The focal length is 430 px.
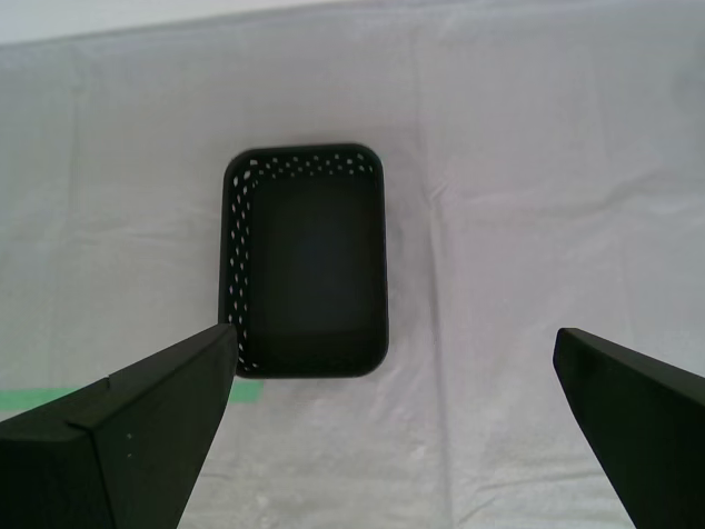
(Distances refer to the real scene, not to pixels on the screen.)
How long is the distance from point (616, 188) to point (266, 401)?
1.222 ft

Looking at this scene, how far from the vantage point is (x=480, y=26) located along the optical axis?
42.9 cm

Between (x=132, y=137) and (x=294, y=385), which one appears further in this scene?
(x=132, y=137)

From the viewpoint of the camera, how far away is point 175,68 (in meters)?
0.456

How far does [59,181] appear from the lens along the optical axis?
1.463ft

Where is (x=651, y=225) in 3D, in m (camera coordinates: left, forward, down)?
(-0.268, 0.380, -0.035)

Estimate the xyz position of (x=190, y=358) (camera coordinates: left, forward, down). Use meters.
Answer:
(0.031, 0.084, 0.018)

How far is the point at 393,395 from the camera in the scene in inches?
14.87

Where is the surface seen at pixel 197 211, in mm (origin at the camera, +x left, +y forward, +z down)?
(152, 426, -52)

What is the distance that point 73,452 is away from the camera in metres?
0.055

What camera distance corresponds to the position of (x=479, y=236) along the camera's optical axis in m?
0.394

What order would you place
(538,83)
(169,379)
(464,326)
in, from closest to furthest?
(169,379) → (464,326) → (538,83)

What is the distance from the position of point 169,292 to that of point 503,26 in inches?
16.55

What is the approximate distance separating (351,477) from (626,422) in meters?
0.330

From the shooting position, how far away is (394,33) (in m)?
0.438

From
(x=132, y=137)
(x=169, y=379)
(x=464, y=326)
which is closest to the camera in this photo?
(x=169, y=379)

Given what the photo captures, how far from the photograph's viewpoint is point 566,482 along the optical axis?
0.351 metres

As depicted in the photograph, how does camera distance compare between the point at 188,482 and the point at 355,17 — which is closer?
the point at 188,482

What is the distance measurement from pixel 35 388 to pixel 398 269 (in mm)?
362

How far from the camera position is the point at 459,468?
1.184ft

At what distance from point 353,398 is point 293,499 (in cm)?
10.0

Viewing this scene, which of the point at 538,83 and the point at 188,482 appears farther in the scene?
the point at 538,83

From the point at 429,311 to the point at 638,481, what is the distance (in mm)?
309
